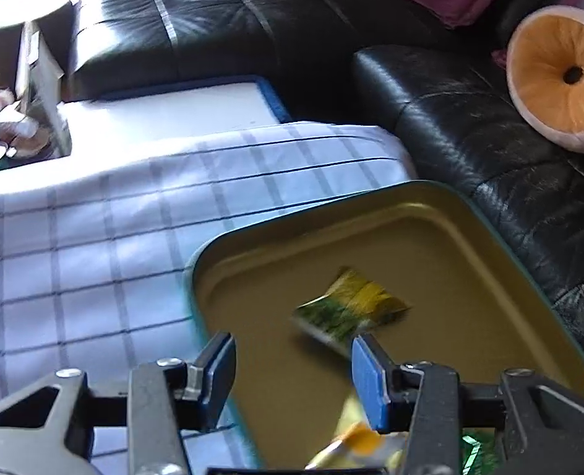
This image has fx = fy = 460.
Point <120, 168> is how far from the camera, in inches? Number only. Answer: 12.7
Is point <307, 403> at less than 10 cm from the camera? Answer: No
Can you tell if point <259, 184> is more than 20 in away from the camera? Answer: No
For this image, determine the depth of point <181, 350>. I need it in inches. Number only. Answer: 9.8
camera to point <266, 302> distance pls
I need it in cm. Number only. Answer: 27.3
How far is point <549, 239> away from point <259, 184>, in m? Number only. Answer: 0.560
